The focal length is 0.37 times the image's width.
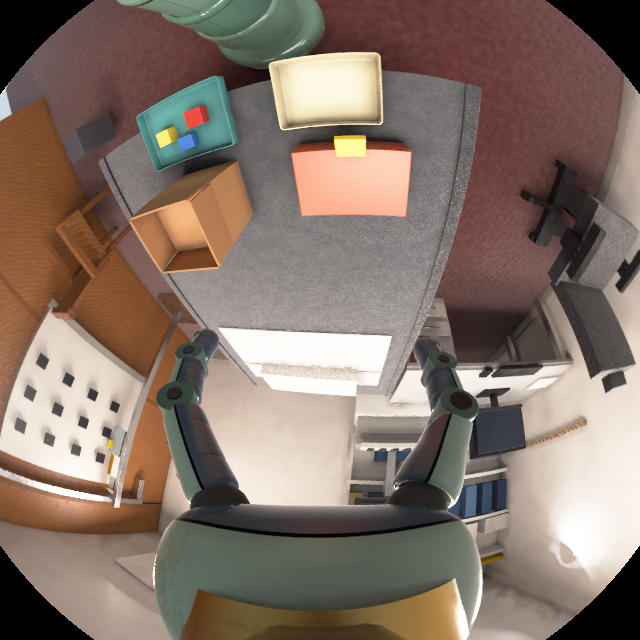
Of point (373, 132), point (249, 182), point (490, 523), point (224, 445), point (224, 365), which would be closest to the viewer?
point (373, 132)

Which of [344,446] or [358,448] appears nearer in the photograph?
[358,448]

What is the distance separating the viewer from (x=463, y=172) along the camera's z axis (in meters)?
0.44

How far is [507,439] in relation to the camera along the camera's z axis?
1.25 m

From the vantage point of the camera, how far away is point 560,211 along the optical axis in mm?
801

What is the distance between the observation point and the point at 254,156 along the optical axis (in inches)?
19.57

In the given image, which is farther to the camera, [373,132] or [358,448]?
[358,448]

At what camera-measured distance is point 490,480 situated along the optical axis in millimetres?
1755

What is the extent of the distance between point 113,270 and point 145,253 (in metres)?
0.44

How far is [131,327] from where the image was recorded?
78.59 inches

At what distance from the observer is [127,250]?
5.671ft

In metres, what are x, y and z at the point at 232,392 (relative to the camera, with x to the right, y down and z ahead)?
(-1.200, 0.994, 2.982)

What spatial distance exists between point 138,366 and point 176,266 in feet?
7.80

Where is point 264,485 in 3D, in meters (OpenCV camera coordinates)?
(-0.644, 1.922, 2.221)

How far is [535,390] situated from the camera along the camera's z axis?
1527mm

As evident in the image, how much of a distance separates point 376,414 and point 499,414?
1045 millimetres

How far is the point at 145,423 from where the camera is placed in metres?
2.08

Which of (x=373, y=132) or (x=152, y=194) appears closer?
(x=373, y=132)

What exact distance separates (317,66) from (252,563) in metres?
0.64

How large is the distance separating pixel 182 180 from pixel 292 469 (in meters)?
2.79

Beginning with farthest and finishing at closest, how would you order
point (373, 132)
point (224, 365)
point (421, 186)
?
point (224, 365) > point (421, 186) > point (373, 132)

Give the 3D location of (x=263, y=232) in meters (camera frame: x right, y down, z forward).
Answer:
(-0.180, -0.279, 0.703)

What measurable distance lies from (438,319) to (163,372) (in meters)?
3.09
